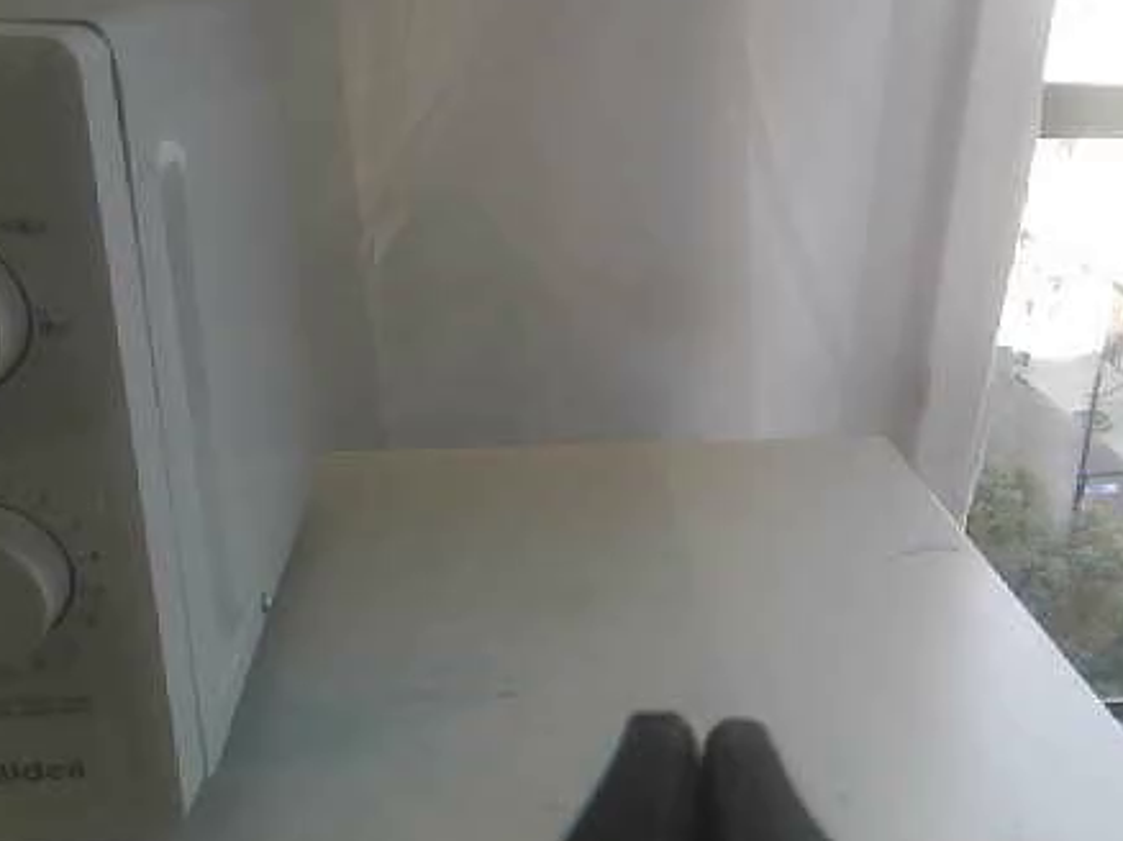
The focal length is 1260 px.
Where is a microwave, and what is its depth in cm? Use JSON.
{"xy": [101, 434], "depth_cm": 34.6}
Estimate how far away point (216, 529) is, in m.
0.443
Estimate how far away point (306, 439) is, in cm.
66.4
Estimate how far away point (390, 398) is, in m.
0.775
